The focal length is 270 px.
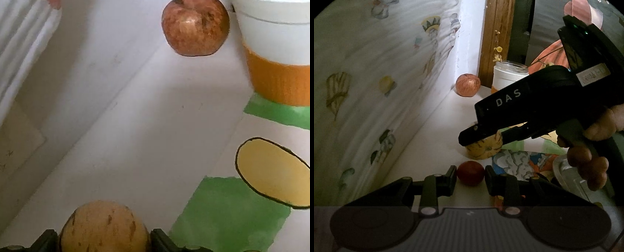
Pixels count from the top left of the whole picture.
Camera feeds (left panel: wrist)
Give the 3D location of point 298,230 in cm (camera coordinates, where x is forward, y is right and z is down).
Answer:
(13.9, 8.8, 5.6)

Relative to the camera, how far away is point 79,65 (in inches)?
9.11

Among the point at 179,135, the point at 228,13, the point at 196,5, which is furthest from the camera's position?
the point at 228,13

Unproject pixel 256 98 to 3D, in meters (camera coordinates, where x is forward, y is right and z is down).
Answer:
(0.213, 0.083, -0.024)

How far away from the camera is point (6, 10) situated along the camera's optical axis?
14.1 cm

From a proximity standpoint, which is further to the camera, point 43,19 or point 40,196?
point 40,196

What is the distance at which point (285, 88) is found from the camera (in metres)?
0.184

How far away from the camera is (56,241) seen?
119 millimetres

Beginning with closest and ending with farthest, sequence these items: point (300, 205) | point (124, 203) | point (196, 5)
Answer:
point (300, 205) < point (124, 203) < point (196, 5)

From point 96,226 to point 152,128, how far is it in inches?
4.70

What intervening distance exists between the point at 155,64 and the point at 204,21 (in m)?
0.072

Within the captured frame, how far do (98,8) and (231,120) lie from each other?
0.148 meters

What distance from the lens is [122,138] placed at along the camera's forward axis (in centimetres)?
22.7

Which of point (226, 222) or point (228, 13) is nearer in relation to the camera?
point (226, 222)

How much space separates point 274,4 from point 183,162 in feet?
0.404

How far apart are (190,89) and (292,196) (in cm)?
12.7

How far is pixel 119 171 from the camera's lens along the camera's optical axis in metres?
0.207

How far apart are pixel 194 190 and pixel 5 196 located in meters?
0.154

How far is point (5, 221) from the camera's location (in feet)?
0.661

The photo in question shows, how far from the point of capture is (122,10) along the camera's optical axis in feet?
0.822

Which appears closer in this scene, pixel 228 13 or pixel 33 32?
pixel 33 32

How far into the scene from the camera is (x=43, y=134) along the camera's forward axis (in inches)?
8.69

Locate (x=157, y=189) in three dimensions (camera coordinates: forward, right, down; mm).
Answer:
(187, 2, 43)
